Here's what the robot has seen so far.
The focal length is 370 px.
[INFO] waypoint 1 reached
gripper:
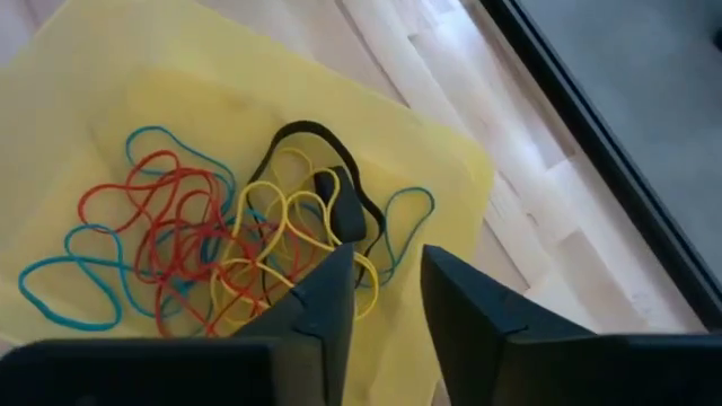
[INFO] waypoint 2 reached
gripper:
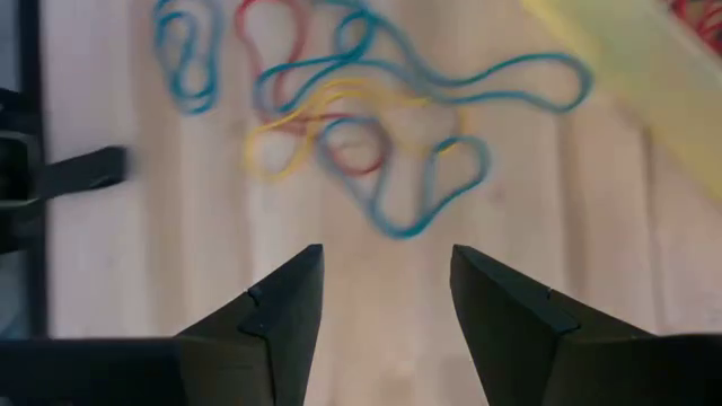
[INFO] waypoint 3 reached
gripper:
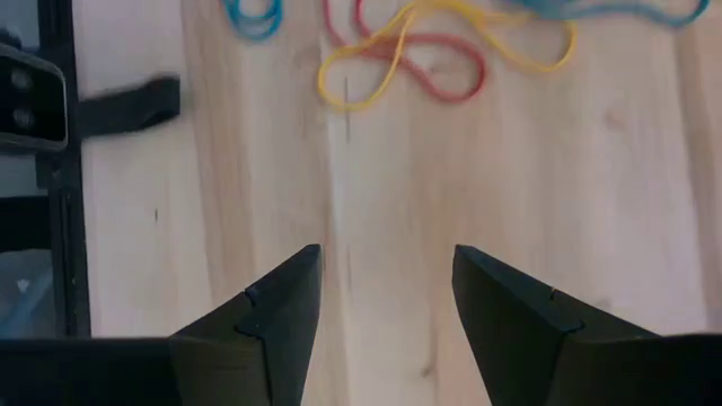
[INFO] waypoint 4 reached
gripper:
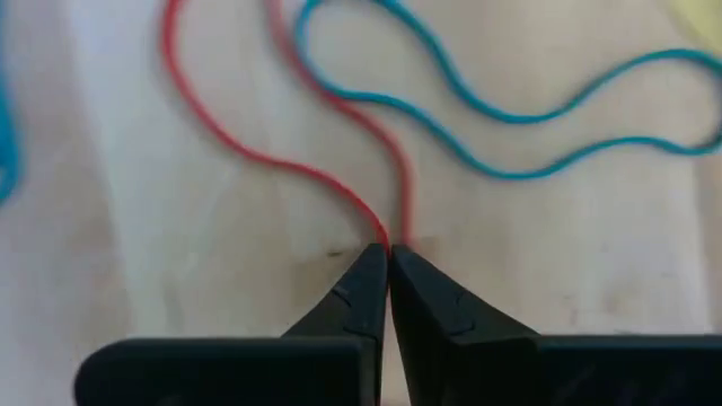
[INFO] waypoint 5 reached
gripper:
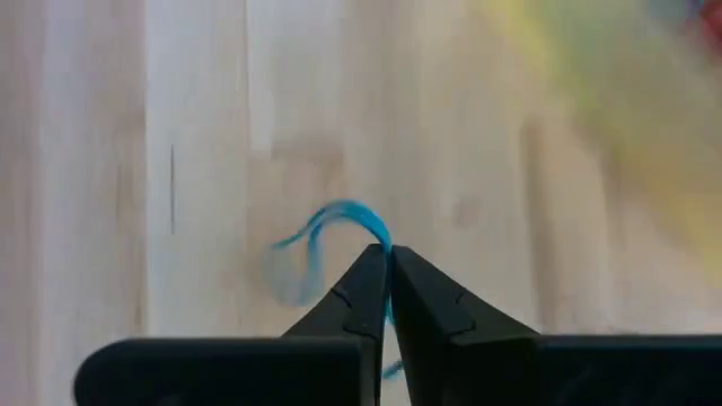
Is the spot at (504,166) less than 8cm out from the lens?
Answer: no
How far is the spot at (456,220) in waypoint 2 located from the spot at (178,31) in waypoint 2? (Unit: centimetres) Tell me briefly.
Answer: It comes to 20.7cm.
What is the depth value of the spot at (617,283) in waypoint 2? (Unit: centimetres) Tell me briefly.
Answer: That's 19.5cm.
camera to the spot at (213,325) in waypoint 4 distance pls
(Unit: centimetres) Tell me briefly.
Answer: It's roughly 10.2cm from the lens.
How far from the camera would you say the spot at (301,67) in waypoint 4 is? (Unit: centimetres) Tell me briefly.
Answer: Around 10.1cm.
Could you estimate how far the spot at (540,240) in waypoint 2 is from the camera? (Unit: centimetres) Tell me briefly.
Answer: Close to 20.1cm.
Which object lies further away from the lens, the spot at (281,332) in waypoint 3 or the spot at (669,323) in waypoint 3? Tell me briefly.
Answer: The spot at (669,323) in waypoint 3 is farther.
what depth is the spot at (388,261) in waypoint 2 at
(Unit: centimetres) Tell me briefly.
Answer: I'd estimate 21.1cm.
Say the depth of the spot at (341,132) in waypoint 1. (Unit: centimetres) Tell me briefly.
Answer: Roughly 27.7cm from the viewpoint.
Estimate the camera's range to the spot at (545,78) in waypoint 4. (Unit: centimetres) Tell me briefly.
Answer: That's 10.8cm.
